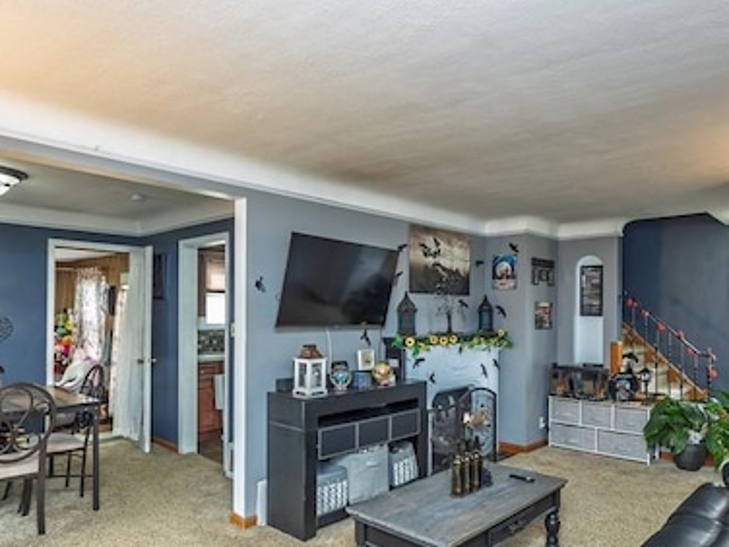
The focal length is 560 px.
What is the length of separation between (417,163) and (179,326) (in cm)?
295

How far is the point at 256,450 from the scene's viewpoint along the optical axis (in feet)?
12.0

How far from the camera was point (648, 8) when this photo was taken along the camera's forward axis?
1.82 metres

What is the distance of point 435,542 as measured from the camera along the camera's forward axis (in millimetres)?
2302

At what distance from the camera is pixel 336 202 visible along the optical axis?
14.0 feet

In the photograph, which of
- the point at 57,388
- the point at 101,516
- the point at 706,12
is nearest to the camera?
the point at 706,12

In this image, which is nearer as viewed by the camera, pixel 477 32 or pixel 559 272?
pixel 477 32

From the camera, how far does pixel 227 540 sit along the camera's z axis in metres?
3.34

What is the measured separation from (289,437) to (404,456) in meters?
1.04

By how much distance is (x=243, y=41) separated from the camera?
211cm

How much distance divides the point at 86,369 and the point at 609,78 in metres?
5.24

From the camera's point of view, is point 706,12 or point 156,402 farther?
point 156,402

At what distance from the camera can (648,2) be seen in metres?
1.78

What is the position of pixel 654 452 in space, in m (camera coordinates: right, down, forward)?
(2.69, 1.67, 5.02)

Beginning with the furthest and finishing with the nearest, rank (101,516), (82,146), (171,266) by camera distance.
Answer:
1. (171,266)
2. (101,516)
3. (82,146)

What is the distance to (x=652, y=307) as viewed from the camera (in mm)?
6253

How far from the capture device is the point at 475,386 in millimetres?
5371

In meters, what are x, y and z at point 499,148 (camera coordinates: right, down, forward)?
(0.80, -0.73, 3.34)

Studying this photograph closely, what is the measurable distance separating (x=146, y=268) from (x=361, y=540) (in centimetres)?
399

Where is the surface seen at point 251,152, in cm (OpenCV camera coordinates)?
(-67, -72, 348)

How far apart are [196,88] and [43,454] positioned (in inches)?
97.6

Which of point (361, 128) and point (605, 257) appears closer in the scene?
point (361, 128)

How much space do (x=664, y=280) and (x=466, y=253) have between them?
8.01 feet
